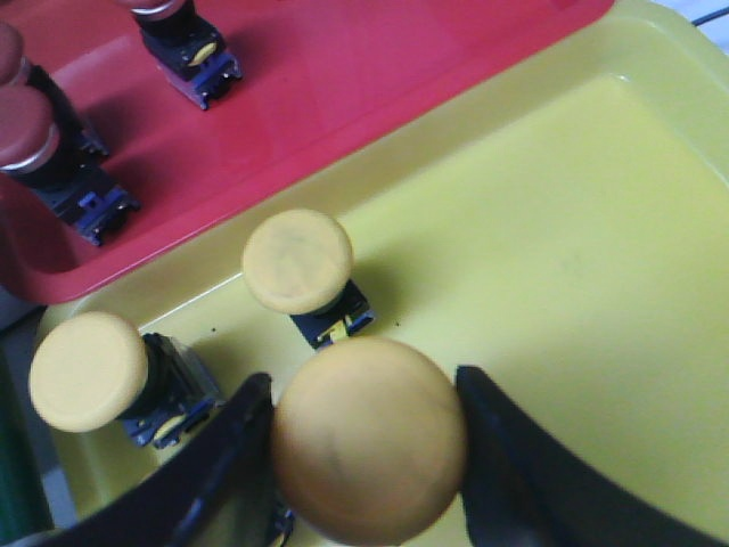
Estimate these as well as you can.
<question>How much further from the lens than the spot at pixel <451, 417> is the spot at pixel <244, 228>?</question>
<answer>~16.0 centimeters.</answer>
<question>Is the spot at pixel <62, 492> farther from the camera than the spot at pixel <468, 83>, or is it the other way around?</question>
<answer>The spot at pixel <468, 83>.</answer>
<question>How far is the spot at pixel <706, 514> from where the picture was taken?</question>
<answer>~21.4 centimeters.</answer>
